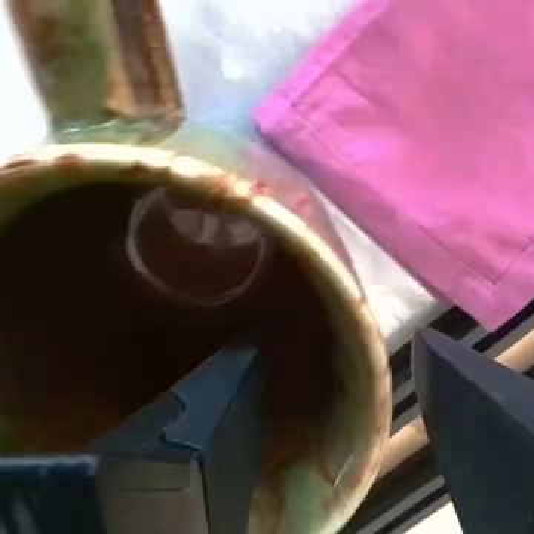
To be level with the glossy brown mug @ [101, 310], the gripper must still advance 0.064 metres.
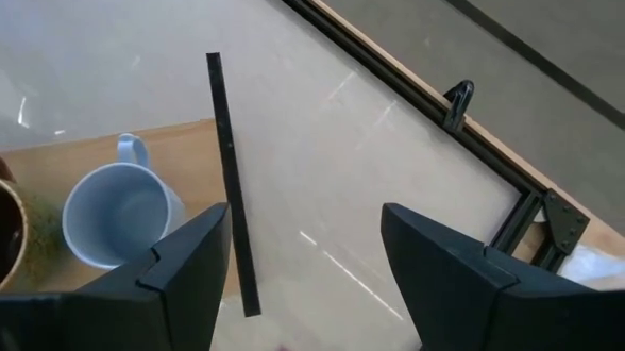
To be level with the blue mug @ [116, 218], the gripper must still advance 0.219 metres.
